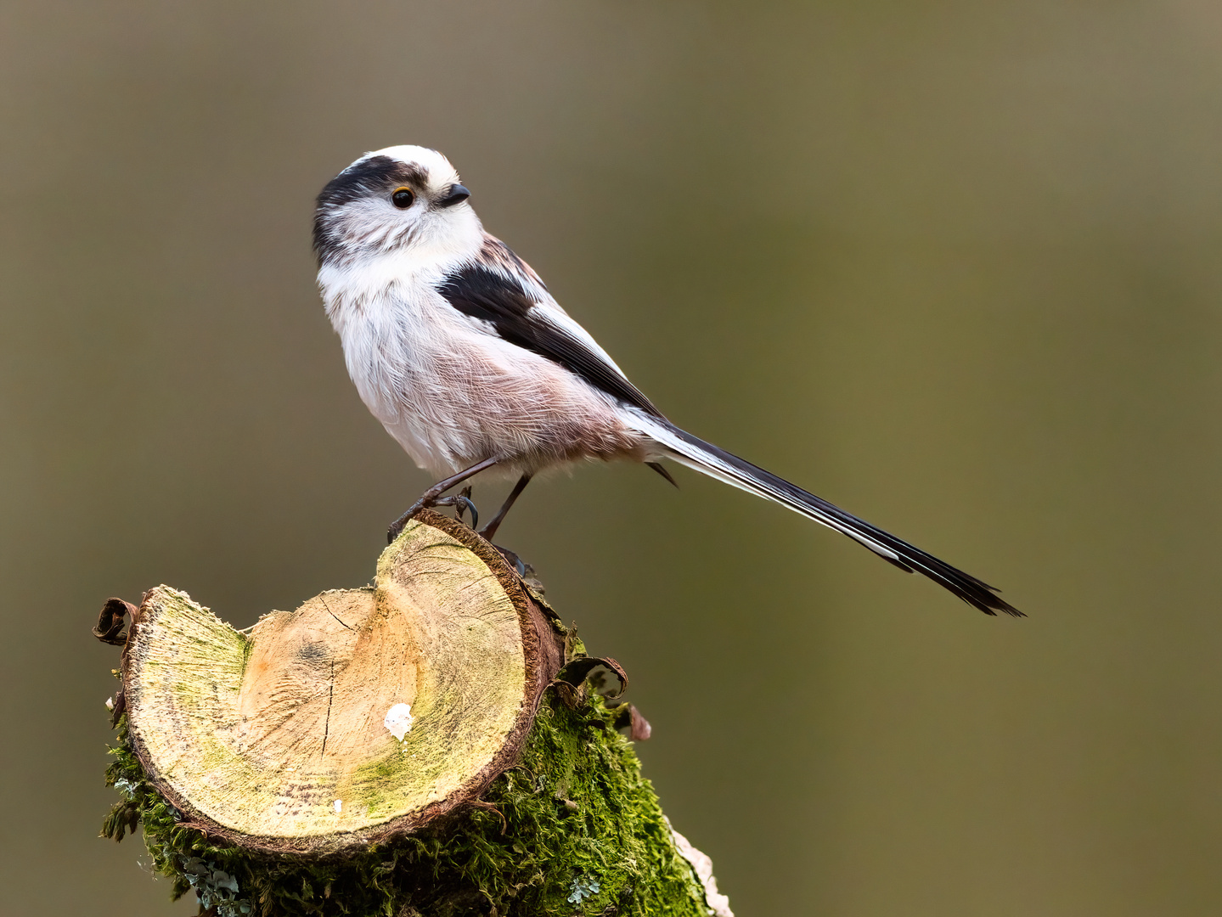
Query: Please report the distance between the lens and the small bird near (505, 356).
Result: Close to 21.2 cm.
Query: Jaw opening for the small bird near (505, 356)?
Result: Close to 5.3 cm.
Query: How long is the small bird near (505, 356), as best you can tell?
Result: close to 14.6 cm
